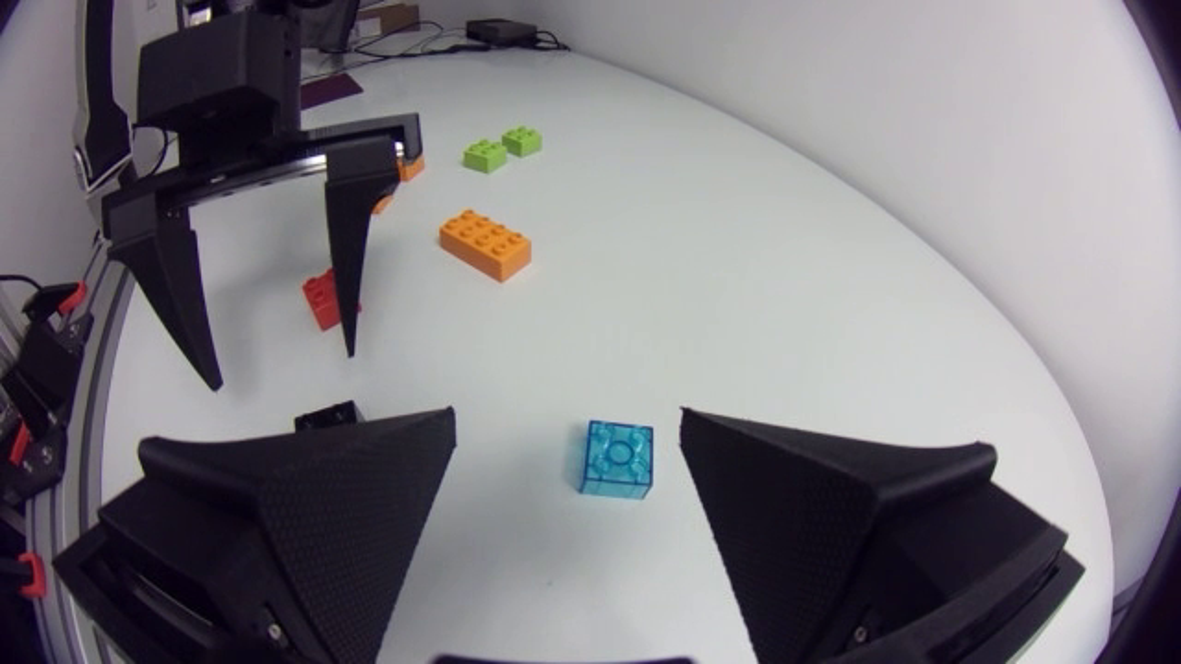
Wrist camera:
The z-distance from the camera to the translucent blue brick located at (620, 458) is 182 millimetres.
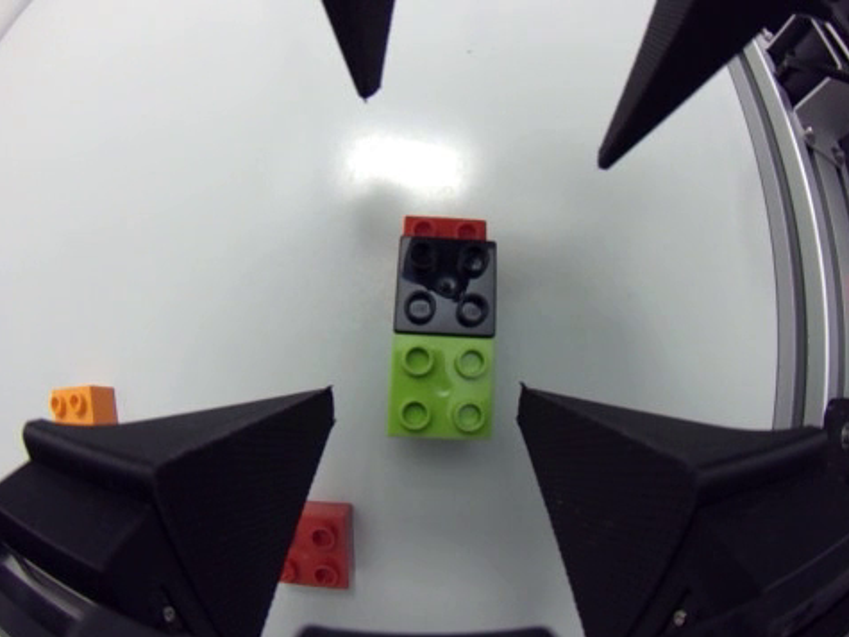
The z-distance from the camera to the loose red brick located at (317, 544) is 122 millimetres.
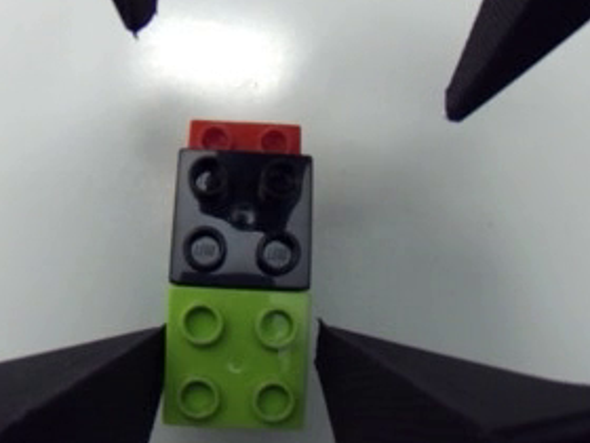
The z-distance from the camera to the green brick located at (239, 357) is 91 millimetres.
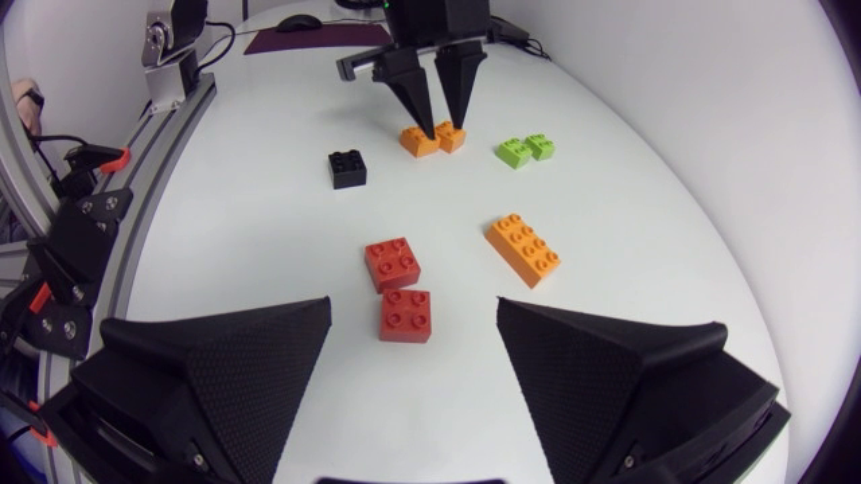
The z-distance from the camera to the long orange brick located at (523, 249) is 243 millimetres.
